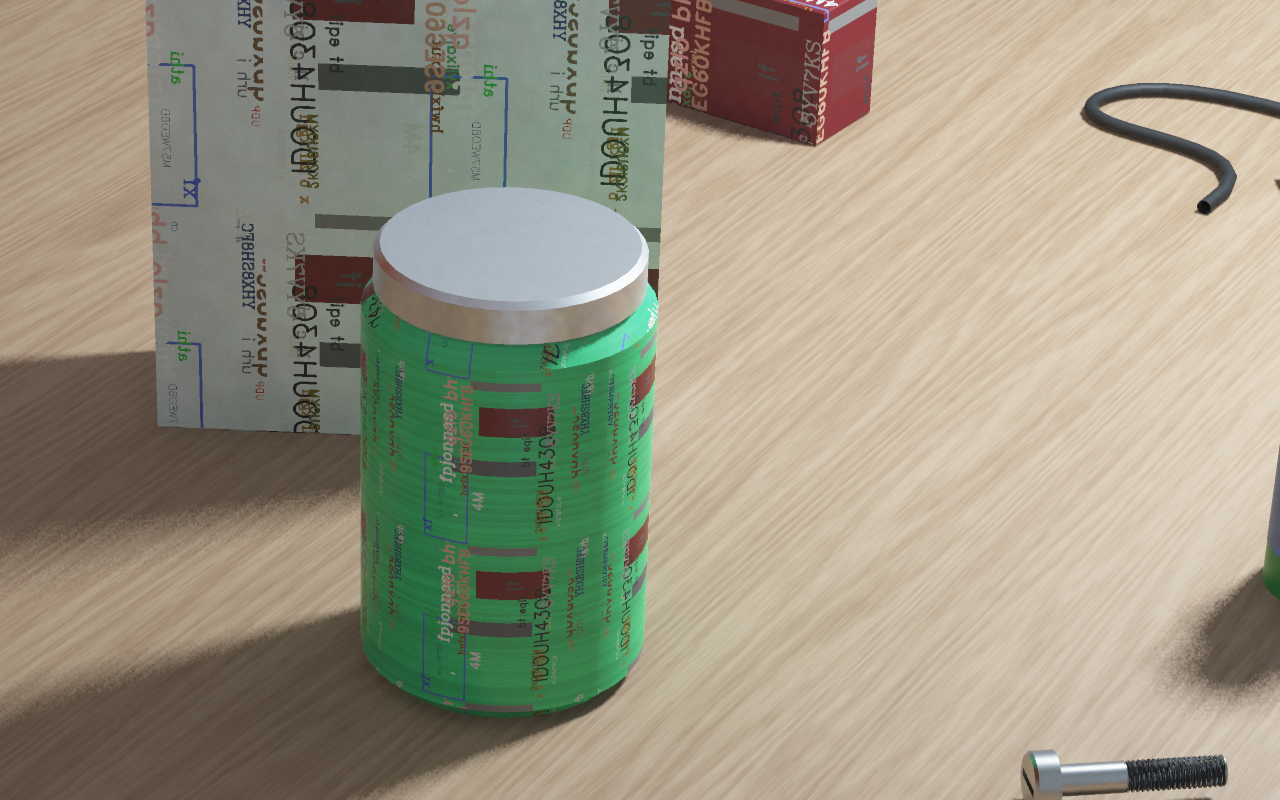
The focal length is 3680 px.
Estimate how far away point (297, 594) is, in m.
1.19
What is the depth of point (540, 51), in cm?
121.6
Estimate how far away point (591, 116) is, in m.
1.23
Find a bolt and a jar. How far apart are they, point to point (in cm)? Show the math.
Bolt: pixel (1116, 775), depth ≈ 109.3 cm
Jar: pixel (506, 450), depth ≈ 108.0 cm
Offset in the image plane ≈ 20.5 cm
Depth offset = 109.3 − 108.0 = 1.3 cm
Distance = √(offset in the image plane² + depth offset²) = √(20.5² + 1.3²) = 20.5 cm
